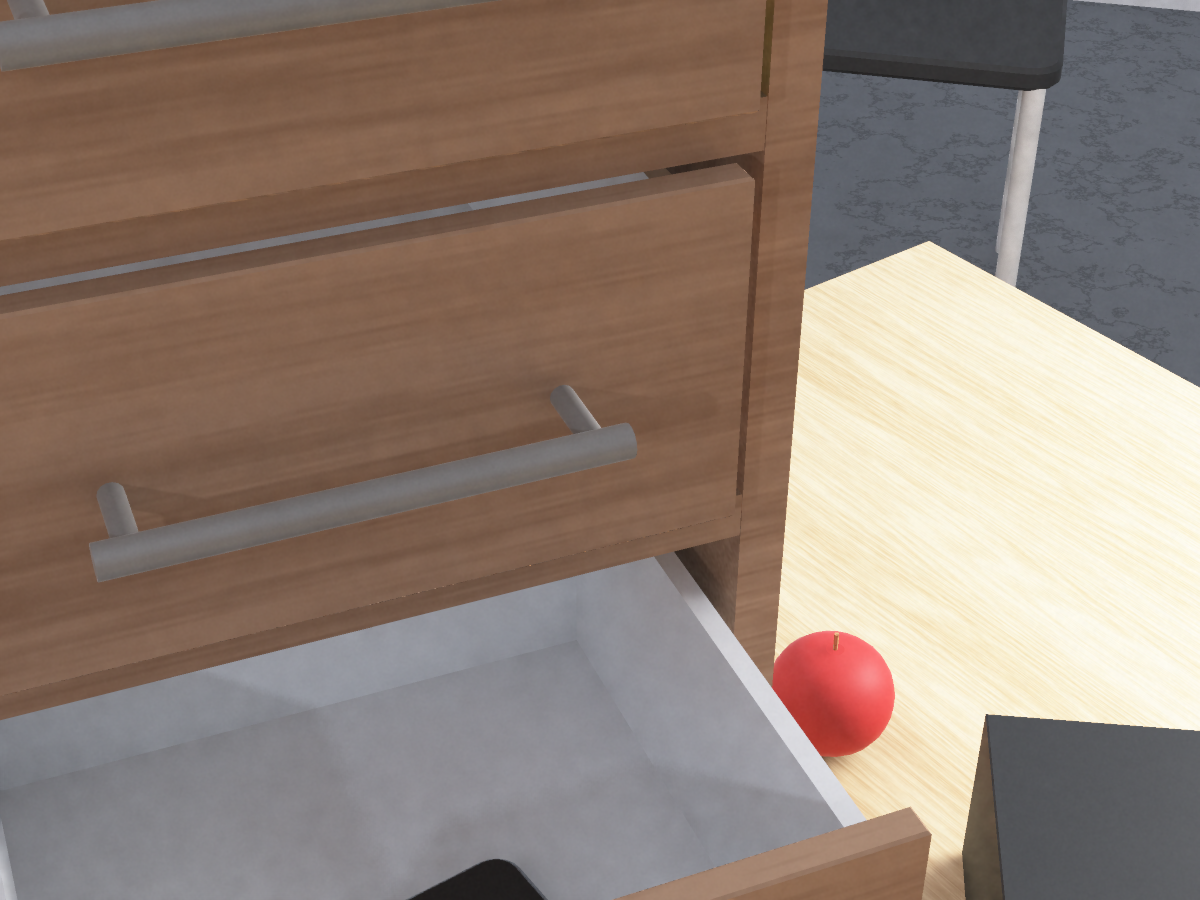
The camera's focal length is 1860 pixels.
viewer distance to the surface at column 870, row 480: 118cm
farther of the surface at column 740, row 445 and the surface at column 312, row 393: The surface at column 740, row 445
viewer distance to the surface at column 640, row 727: 74cm
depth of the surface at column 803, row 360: 130cm
